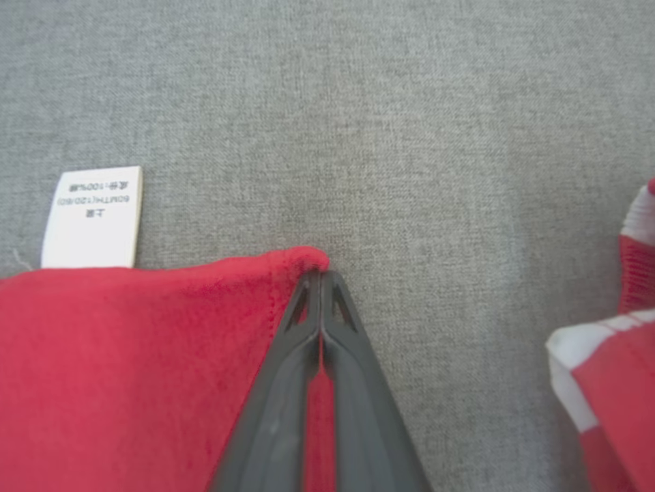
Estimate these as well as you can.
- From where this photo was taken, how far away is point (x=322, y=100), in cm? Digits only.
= 10.8
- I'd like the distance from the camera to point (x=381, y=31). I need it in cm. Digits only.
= 11.3
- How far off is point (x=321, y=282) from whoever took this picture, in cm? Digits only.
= 9.4
